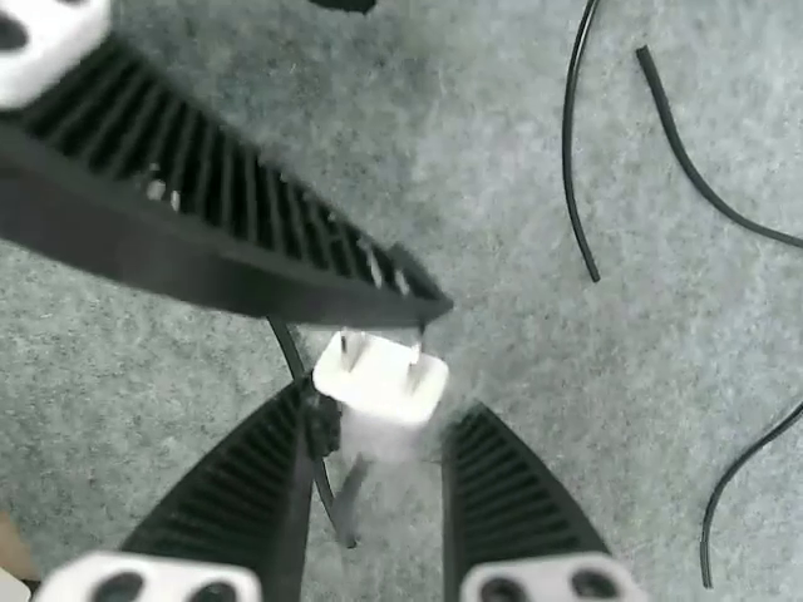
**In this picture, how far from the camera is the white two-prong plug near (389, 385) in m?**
0.111 metres

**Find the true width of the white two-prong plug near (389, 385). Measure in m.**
0.024 metres

